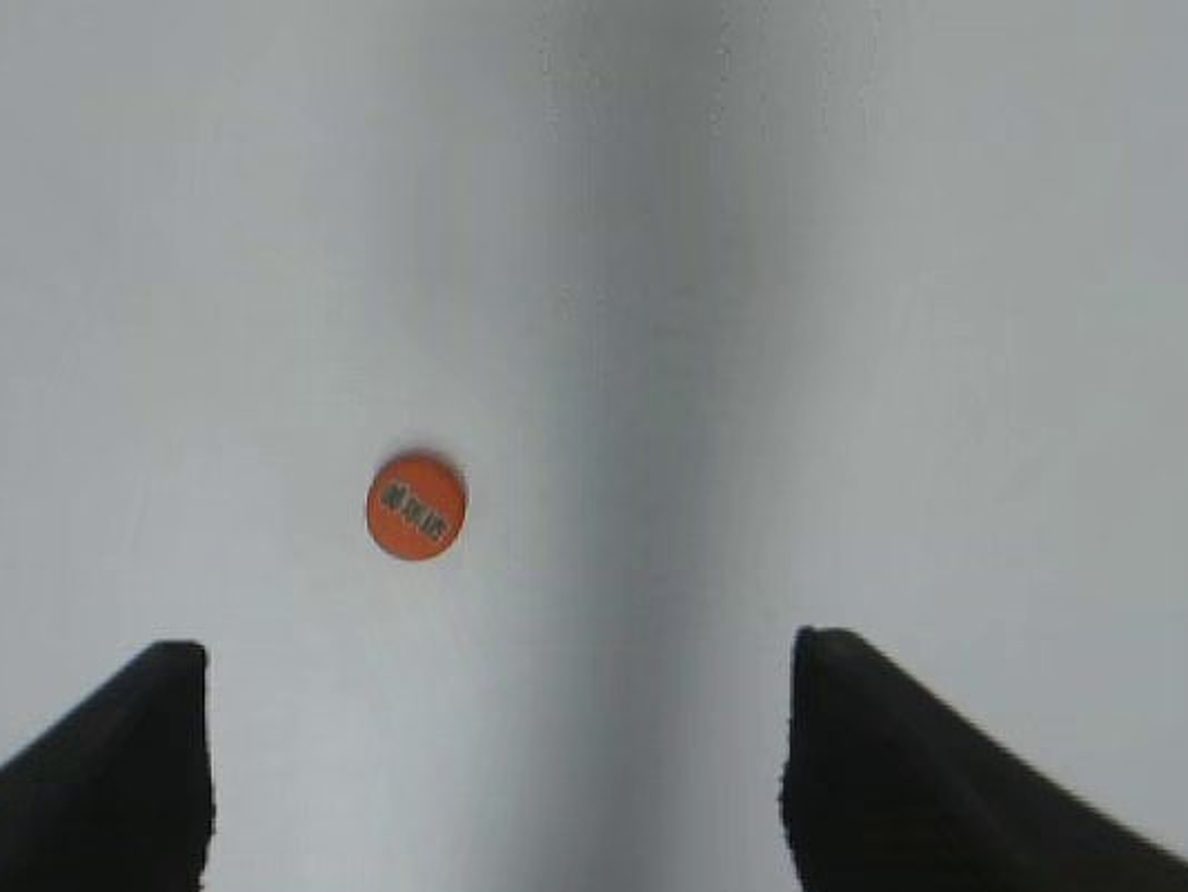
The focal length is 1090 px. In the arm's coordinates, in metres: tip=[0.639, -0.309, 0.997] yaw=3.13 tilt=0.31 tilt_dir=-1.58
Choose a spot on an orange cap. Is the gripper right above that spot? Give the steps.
Orange cap: pixel (414, 494)
Going straight down, the gripper lands at: (488, 494)
Error right in the picture ≈ -0.022 m
Error up in the picture ≈ 0.001 m
Picture right, in the arm's axes = (cos(yaw), sin(yaw)) = (cos(3.13), sin(3.13)) = (-1.000, 0.012)
Picture up, in the arm's axes = (-sin(yaw), cos(yaw)) = (-0.012, -1.000)
Move = error right × picture right + error up × picture up = -0.022 × (-1.000, 0.012) + 0.001 × (-0.012, -1.000) = (0.022, -0.001) m
New position = tip + move = (0.639, -0.309) + (0.022, -0.001) = (0.661, -0.310) m
Distance to move = √(0.022² + (-0.001)²) = 0.022 m
Lined up (within 0.02 m)? 0.022 ≥ 0.02, so no
